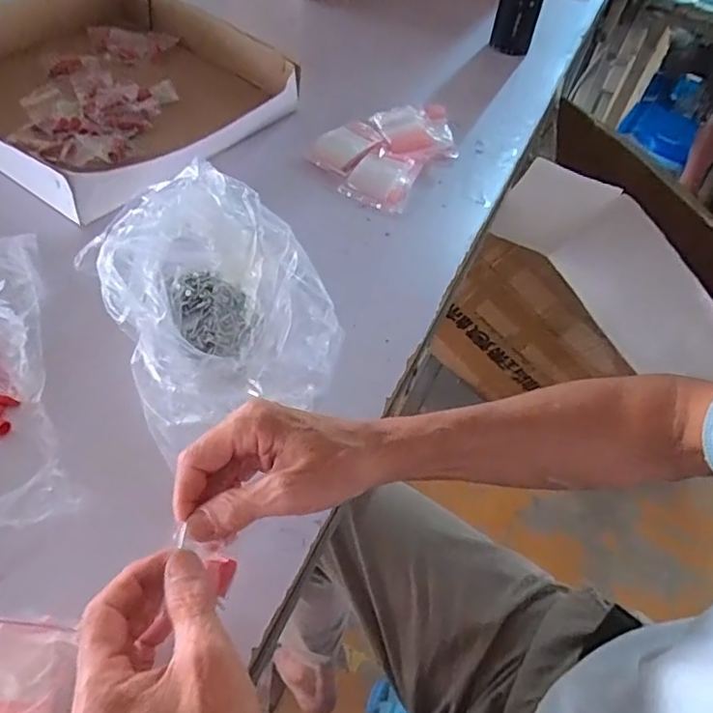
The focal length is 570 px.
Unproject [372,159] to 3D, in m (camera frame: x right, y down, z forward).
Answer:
(0.019, -0.235, 0.681)

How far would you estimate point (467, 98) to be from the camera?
101.1 centimetres

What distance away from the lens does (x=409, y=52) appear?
3.680 feet

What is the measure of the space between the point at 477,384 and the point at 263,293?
35.29 inches

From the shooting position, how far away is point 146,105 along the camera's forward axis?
0.707 meters

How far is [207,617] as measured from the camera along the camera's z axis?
0.919 feet

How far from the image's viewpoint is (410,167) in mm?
681

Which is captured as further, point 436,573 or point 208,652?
point 436,573

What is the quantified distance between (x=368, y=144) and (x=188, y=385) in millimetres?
419

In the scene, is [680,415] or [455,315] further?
[455,315]

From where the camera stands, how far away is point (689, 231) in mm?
1201

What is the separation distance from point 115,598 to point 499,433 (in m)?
0.242

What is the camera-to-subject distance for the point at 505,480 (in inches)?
15.71

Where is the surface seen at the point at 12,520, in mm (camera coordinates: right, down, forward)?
(-219, 104, 363)

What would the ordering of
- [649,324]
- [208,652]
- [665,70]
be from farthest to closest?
[665,70], [649,324], [208,652]

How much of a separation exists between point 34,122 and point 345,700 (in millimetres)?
1031

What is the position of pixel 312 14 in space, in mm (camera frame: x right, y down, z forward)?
(-80, -619, 1034)

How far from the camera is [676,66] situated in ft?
6.973

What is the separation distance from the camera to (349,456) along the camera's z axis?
1.095 ft

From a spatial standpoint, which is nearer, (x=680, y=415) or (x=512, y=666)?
(x=680, y=415)

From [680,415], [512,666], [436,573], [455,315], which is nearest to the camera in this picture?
[680,415]

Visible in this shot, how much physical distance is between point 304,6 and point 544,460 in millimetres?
970

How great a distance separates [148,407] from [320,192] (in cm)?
33.7
